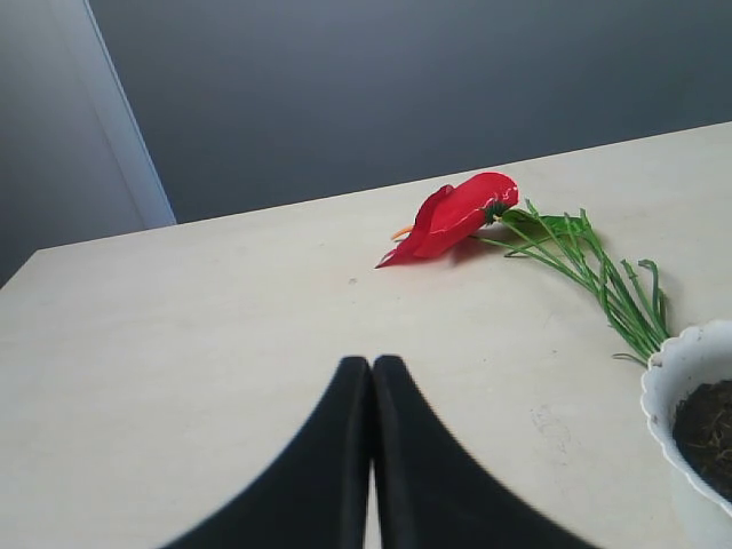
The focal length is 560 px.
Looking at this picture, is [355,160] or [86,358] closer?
[86,358]

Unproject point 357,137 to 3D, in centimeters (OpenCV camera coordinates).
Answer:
(-1.2, -20.9, 105.4)

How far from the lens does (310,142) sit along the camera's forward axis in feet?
3.441

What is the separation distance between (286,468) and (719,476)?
268 millimetres

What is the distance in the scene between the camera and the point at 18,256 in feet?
3.492

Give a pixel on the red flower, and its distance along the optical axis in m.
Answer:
(459, 213), 0.536 m

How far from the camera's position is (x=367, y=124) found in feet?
3.409

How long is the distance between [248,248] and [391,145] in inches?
19.75

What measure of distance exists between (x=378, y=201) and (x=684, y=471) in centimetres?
49.5

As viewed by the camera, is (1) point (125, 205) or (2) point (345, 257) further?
(1) point (125, 205)

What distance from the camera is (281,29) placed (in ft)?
3.080

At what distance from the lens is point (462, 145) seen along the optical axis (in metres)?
1.082

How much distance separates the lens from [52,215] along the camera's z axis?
1055 millimetres

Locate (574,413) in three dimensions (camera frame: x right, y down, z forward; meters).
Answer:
(0.133, 0.104, 0.359)

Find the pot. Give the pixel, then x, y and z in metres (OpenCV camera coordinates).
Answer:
[692, 372], at (0.172, 0.064, 0.297)

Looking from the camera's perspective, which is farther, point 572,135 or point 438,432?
point 572,135

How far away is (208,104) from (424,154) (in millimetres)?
408

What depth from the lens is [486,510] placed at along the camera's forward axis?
65 millimetres

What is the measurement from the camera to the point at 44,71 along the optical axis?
3.070 ft
